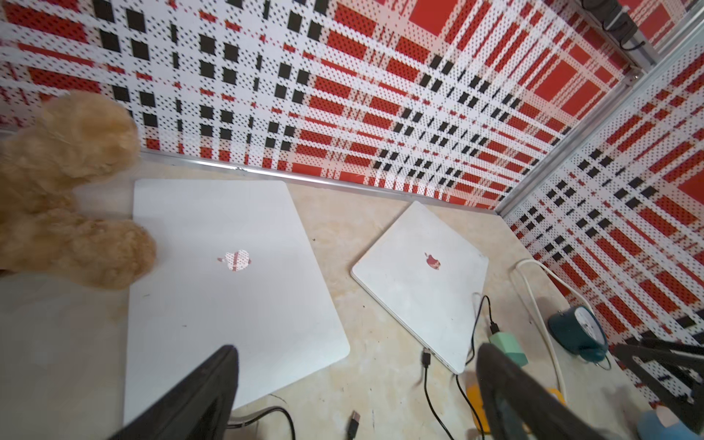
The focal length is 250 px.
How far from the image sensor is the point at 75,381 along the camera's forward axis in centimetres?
21.1

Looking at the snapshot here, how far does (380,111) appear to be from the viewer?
500 mm

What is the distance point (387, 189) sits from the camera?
0.652 m

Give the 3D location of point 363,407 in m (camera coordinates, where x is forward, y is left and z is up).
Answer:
(0.284, -0.010, -0.205)

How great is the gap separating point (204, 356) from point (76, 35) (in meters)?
0.401

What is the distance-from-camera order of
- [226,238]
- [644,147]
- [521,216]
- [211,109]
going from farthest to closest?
[521,216], [644,147], [211,109], [226,238]

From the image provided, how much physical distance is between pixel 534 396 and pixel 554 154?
2.819 feet

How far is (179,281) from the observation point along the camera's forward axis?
0.281m

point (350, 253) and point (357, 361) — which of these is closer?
point (357, 361)

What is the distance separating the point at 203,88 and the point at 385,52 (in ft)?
0.992

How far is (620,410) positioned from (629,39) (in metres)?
0.641

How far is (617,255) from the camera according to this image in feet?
1.983

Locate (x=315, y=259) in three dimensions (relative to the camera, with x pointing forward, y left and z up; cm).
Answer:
(37.6, 6.0, -5.9)

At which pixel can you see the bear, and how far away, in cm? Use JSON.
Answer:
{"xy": [65, 159], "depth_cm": 20.6}

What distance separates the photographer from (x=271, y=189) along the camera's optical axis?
1.437 ft

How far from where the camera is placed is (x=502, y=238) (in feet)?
2.254

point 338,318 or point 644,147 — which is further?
point 644,147

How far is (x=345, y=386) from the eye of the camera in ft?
0.955
